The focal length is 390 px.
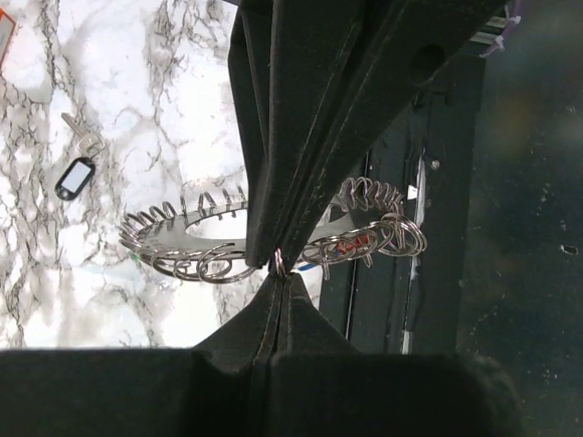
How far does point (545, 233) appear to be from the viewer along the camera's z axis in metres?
0.459

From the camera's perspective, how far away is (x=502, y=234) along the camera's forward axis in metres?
0.453

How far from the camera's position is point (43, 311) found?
39.5cm

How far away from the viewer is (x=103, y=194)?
16.12 inches

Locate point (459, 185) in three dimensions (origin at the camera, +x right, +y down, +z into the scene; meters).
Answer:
(0.195, -0.038, 0.451)

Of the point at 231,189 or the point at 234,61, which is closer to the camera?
the point at 234,61

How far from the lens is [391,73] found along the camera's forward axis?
9.0 cm

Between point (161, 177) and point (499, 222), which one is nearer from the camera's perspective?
point (161, 177)

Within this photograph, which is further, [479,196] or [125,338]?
[479,196]

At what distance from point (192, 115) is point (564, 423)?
0.555 m

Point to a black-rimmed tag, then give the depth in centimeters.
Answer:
[77,175], 40.5 centimeters

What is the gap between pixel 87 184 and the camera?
16.08 inches

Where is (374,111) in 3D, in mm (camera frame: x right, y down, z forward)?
(20, -26, 96)

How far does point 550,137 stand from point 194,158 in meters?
0.422

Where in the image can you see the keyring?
[189, 248]

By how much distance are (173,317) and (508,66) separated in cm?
48.3

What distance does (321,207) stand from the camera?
0.377 ft

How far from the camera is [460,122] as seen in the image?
1.497ft

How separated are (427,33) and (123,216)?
0.386 m
